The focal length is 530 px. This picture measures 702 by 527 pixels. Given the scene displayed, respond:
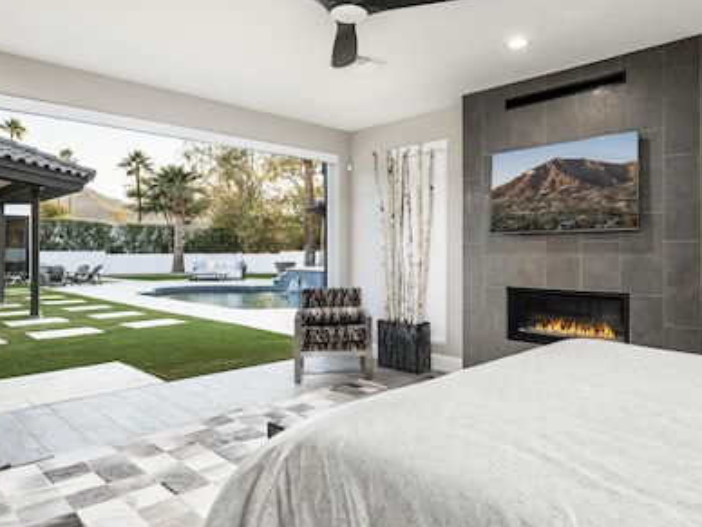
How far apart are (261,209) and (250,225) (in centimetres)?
77

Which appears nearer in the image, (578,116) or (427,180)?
(578,116)

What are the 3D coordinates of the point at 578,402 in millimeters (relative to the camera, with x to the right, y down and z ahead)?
(677, 413, 1528)

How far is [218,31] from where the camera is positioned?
3.54 meters

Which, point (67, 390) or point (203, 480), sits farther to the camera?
point (67, 390)

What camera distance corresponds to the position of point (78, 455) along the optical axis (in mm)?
3209

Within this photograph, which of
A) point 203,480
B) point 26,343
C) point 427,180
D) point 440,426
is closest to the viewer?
point 440,426

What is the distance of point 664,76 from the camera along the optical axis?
11.7 ft

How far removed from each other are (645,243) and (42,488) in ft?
13.2

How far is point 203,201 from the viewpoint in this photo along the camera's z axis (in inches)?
733

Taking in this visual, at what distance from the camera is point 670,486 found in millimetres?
974

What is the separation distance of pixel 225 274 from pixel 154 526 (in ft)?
47.7

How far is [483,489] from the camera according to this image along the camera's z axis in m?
1.00

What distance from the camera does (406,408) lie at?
149cm

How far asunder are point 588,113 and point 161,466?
3847mm

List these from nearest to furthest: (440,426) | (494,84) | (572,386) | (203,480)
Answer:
(440,426) → (572,386) → (203,480) → (494,84)

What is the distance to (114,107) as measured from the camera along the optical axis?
453 cm

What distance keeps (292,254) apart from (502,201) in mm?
13010

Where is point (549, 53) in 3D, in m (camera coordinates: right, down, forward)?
(1.49, -1.57, 3.81)

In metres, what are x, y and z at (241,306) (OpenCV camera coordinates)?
(-2.25, 0.90, 11.24)

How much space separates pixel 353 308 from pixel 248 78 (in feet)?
7.60

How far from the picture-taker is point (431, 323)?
5511 millimetres
